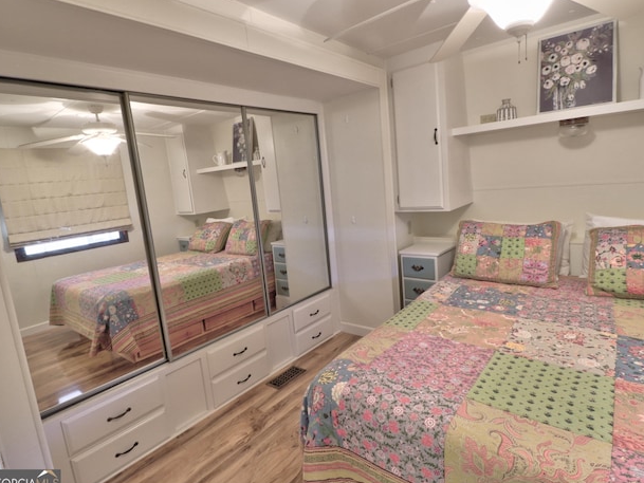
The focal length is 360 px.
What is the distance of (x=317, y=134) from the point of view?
10.5 feet

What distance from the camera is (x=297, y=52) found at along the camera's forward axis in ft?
6.74

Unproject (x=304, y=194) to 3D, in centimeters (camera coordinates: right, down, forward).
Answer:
(-16, -41, 314)

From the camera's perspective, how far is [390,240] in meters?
3.02

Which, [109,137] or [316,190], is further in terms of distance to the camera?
[316,190]

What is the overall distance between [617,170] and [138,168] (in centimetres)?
307

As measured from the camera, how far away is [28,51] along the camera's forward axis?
1567mm

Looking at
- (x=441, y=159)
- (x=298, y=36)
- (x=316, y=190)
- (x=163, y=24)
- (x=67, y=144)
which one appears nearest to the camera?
(x=163, y=24)

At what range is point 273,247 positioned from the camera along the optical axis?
2.86 m

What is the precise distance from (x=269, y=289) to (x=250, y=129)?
1208mm

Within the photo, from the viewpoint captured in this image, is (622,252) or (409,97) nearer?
(622,252)

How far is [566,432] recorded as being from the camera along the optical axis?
3.60 ft

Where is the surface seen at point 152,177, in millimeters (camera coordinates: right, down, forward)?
(-1005, -383, 2137)

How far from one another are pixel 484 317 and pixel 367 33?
1900 mm

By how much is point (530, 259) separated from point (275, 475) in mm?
2016

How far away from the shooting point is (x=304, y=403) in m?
1.60

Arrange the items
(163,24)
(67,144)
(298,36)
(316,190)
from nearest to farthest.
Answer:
(163,24)
(67,144)
(298,36)
(316,190)

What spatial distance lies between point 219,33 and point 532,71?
223 cm

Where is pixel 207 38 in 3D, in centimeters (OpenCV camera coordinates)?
(-51, -91, 162)

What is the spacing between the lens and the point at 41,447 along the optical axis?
52.6 inches

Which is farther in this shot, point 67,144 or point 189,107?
point 189,107

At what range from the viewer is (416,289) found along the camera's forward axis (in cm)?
298

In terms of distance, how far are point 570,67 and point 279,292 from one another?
103 inches
